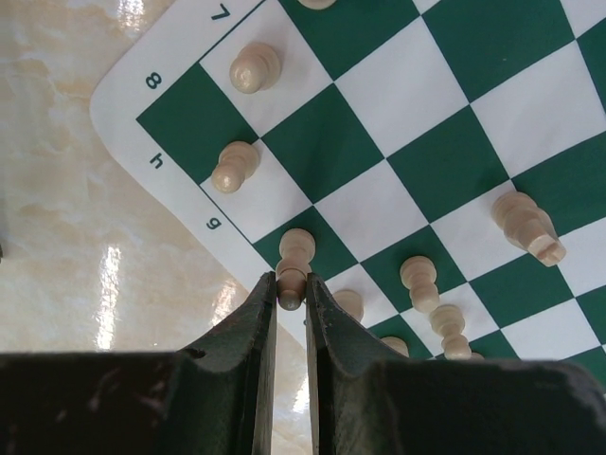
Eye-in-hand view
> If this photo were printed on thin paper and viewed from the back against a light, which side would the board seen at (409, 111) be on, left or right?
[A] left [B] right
A
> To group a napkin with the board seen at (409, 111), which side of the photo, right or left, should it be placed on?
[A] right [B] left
A
